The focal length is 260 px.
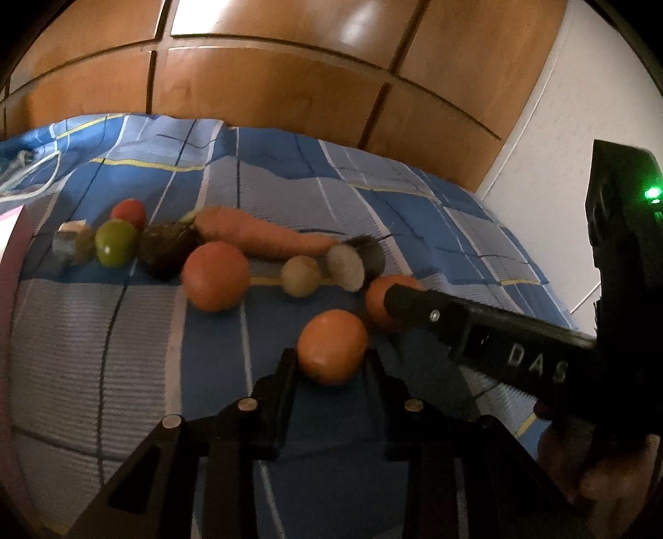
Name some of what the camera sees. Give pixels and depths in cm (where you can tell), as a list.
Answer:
- tomato [129, 214]: 13.4 cm
- white wall [560, 125]
- kiwi [301, 276]: 15.1 cm
- green fruit [116, 243]: 11.6 cm
- dark fruit [166, 249]: 13.2 cm
- blue checked bedspread [124, 353]: 9.7 cm

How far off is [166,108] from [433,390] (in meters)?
0.49

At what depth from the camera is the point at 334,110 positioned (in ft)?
1.17

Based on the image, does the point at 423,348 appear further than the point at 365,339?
Yes

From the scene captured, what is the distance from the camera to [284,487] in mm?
84

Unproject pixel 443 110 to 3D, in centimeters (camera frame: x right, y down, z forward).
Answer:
(23.1, -36.2, 38.3)

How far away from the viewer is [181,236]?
0.453 ft

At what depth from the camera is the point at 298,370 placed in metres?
0.12

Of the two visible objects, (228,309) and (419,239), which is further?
(419,239)

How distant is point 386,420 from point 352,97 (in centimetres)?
45.7

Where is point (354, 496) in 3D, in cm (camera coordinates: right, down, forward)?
(1.2, 9.5, 8.8)

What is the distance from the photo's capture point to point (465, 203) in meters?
0.42

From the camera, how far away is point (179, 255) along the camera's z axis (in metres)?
0.14

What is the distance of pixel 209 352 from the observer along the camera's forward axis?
117mm

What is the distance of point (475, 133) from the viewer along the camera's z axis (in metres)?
0.44

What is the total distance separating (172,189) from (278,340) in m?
0.18

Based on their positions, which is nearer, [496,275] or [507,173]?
[496,275]

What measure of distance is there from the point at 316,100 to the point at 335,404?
0.43m
